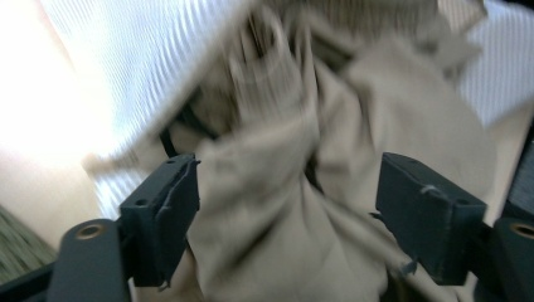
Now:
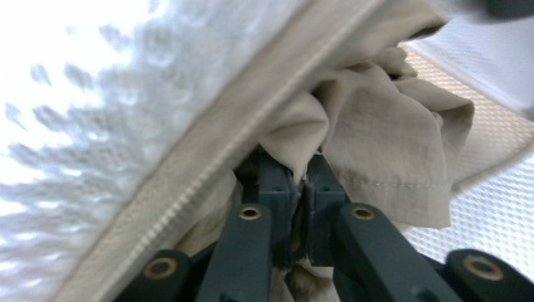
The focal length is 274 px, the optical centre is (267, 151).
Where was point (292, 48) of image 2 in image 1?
out of view
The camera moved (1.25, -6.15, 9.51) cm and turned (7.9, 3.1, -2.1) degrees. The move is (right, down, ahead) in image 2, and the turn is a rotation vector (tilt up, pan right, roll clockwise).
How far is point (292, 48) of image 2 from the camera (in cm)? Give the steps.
Same point in image 1: out of view, so can't triangulate
Estimated depth ≈ 7.6 cm
